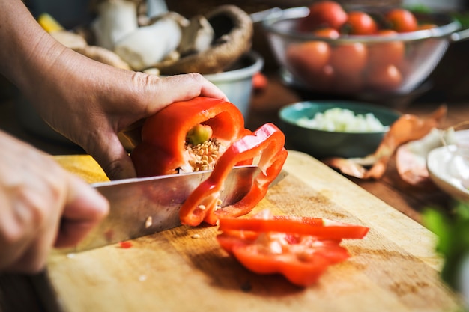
Question: Give me the range from the camera to the kitchen knife. Answer in cm. Format: JSON
Answer: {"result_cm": 68.9}

Question: How distant is the blue ceramic bowl at 331,138 from the mushroom at 219,47 (cm)? Format: JSON
Answer: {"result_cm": 14.5}

Question: Depth of the mushroom at 219,47 from the viewer (cm)? Format: JSON
Answer: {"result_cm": 88.3}

Question: Compute the depth of the blue ceramic bowl at 331,138 in camera coordinates. Answer in cm. Format: JSON
Answer: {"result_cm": 86.9}

Question: Say the depth of the spot at pixel 294,57. Answer in cm. Format: JSON
Answer: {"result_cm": 103.7}

Question: Camera-to-spot at pixel 331,246 range (cm)? Format: JSON
Answer: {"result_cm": 66.3}

